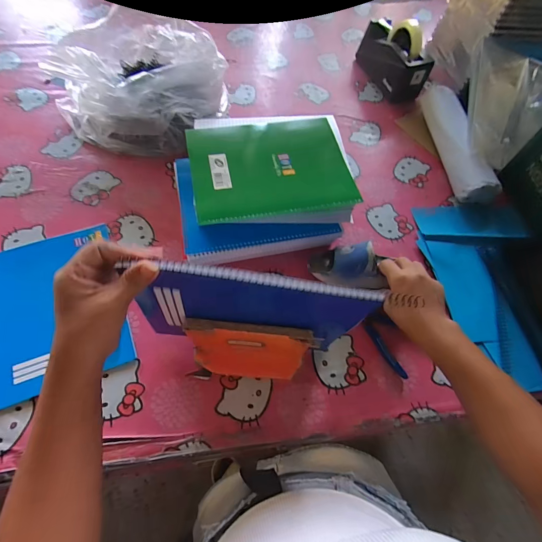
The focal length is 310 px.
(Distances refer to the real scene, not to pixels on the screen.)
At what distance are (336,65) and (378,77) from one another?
0.410ft

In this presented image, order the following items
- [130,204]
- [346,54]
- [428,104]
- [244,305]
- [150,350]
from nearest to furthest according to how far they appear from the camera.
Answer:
[150,350]
[244,305]
[130,204]
[428,104]
[346,54]

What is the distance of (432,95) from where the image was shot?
2.360 ft

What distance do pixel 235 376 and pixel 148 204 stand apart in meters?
0.35

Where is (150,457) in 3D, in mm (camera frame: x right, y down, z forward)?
(-154, 239, 400)

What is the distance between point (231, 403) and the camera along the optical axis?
1.428 ft

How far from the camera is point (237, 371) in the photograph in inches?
17.91

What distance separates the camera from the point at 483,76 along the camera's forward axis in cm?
63.6

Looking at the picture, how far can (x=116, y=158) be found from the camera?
62.6 centimetres

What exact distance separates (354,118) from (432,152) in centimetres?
19.1

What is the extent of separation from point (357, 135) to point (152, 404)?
667 millimetres

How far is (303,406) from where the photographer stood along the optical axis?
0.44 metres

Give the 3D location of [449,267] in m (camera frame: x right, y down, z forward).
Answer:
(0.322, -0.006, 0.564)

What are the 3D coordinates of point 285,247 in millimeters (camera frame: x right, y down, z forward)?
(24, -40, 526)

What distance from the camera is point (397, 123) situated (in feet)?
2.47

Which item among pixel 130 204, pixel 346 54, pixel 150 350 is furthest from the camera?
pixel 346 54

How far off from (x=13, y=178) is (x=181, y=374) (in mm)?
502

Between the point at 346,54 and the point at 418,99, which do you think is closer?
the point at 418,99

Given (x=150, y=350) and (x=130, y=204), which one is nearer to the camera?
(x=150, y=350)

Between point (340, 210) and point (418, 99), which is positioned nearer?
point (340, 210)

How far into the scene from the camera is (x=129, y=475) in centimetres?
109.4

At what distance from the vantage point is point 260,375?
0.46 meters

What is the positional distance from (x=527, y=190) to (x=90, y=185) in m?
0.84
